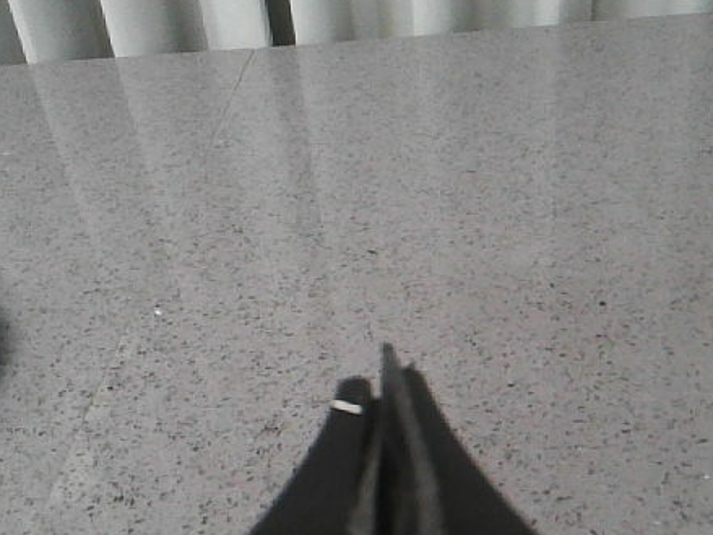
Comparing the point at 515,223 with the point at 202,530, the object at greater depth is the point at 515,223.
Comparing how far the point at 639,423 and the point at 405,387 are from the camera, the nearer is the point at 405,387.
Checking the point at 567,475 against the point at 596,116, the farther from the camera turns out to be the point at 596,116.
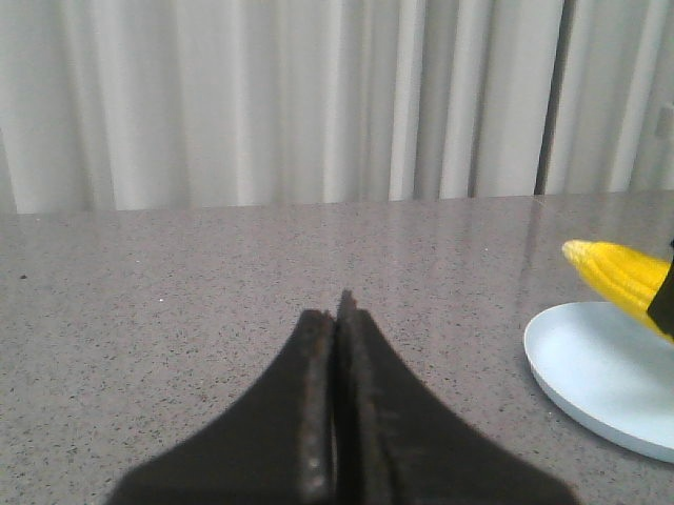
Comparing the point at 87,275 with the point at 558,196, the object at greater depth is the point at 558,196.
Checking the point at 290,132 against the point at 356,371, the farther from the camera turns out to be the point at 290,132.
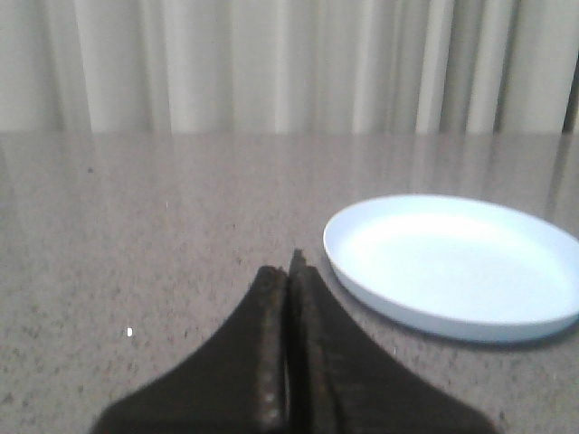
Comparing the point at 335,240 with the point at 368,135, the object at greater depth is the point at 368,135.
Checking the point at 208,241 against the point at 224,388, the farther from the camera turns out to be the point at 208,241.
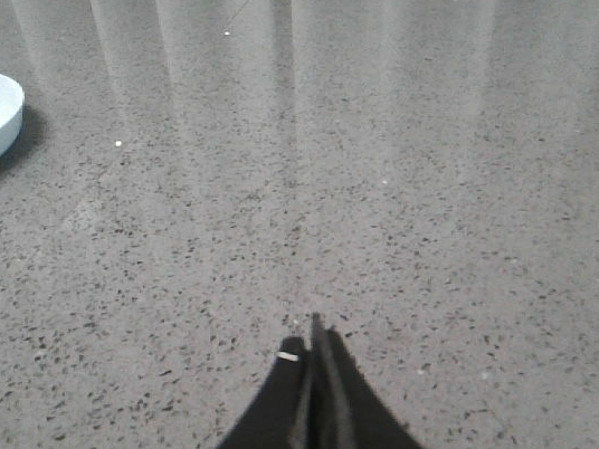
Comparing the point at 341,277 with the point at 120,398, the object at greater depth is the point at 341,277.
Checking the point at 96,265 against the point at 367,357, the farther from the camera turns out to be the point at 96,265.
